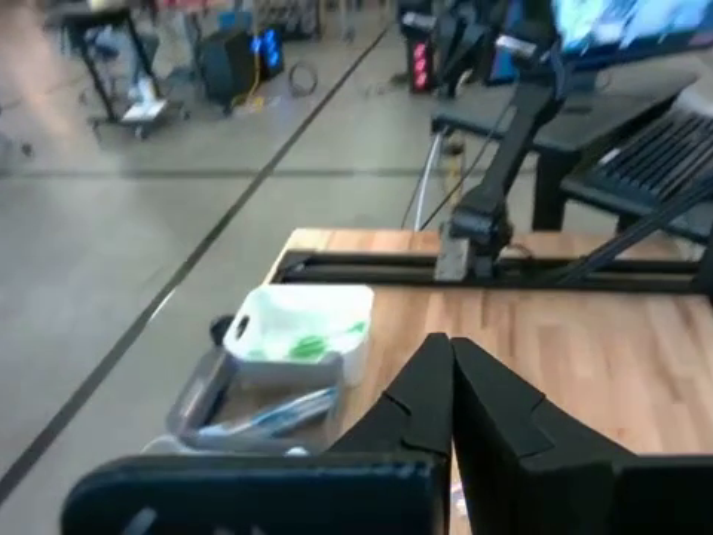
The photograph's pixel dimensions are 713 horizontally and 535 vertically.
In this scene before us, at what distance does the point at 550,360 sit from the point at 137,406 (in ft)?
5.322

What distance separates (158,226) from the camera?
2.927 m

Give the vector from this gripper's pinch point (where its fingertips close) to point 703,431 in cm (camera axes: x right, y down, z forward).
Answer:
(40.3, 18.1, 43.5)

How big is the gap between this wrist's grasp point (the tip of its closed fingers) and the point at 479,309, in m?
0.696

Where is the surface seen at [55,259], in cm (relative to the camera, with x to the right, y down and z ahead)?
(-162.5, -4.4, 277.5)

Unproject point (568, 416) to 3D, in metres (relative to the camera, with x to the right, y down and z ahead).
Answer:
(0.030, 0.021, 0.064)

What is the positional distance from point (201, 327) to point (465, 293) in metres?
1.584

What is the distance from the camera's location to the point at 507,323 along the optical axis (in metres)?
0.742

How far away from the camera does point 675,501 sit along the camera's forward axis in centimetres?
3.3

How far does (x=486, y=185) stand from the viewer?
2.501ft

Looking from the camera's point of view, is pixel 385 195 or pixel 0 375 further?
pixel 385 195

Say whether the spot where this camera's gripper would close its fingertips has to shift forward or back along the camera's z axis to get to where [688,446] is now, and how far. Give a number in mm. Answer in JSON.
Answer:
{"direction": "forward", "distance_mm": 423}

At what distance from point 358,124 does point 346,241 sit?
3.060 meters

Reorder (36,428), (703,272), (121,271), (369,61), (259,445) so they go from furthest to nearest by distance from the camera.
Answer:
(369,61), (121,271), (36,428), (703,272), (259,445)

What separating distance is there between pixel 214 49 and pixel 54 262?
237.3 cm

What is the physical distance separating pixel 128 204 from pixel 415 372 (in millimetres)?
3469

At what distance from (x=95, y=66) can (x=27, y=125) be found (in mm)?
1073

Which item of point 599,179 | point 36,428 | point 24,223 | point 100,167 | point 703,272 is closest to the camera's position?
point 703,272

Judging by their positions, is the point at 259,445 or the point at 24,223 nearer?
the point at 259,445

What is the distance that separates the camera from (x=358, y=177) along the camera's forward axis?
3.100m

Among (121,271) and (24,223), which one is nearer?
(121,271)

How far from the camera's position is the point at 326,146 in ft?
11.695

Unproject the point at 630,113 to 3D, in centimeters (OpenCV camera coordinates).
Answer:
(60.2, -33.8, 99.8)

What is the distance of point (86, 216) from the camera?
10.314 ft

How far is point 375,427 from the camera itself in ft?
0.215

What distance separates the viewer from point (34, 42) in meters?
5.052

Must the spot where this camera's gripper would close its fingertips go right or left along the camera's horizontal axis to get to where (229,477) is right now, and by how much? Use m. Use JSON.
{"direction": "left", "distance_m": 0.031}
